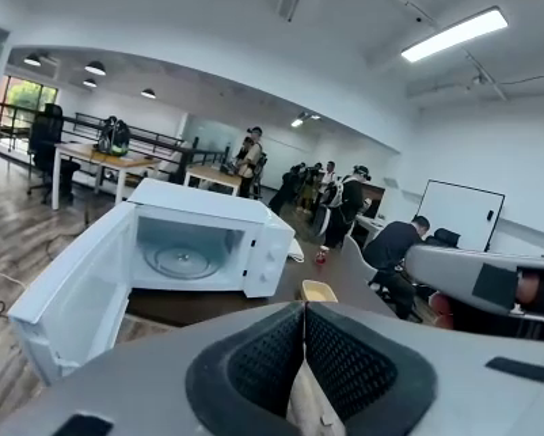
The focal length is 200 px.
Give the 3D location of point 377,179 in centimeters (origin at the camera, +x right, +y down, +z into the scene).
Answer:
(223.3, -79.4, 392.8)

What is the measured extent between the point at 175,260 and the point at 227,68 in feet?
9.72

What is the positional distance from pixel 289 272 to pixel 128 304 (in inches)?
24.34

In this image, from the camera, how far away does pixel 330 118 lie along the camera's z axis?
9.673ft

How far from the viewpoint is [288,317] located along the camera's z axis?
0.10 meters

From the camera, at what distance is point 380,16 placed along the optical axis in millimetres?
1663

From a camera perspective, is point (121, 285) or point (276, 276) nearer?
point (121, 285)

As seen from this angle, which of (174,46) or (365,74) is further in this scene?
(365,74)

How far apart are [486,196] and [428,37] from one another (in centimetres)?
196.4

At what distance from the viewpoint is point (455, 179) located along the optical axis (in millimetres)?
2212

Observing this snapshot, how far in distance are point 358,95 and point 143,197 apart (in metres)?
3.56

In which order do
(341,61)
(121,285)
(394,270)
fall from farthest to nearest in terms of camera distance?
(341,61) → (394,270) → (121,285)

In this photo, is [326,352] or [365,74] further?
[365,74]

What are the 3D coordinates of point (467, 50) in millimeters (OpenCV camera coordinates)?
(2006, -1755, 1153)

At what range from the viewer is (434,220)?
2.43 meters

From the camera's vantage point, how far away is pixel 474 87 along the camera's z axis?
1.64m

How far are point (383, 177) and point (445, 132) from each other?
154.5 cm

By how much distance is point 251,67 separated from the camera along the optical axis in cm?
256.0

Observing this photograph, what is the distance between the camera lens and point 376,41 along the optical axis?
217.1 centimetres

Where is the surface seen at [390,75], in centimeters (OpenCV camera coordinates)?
(206.1, -256.4, 279.2)

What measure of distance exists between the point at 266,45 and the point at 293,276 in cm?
323.3

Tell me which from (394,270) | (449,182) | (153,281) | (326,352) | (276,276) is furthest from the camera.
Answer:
(449,182)

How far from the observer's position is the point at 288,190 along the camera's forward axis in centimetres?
299.4
